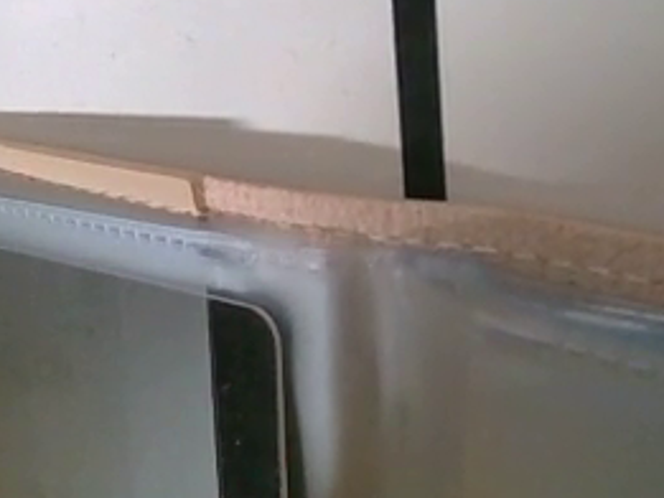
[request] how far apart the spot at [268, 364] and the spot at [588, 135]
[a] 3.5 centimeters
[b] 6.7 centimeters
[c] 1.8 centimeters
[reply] a
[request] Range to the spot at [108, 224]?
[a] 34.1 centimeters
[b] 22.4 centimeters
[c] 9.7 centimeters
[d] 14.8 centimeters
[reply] c
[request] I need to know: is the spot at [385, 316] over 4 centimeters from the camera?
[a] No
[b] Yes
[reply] b
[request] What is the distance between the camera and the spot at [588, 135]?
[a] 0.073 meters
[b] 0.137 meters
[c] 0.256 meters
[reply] a
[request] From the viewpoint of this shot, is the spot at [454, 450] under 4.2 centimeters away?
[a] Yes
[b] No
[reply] b
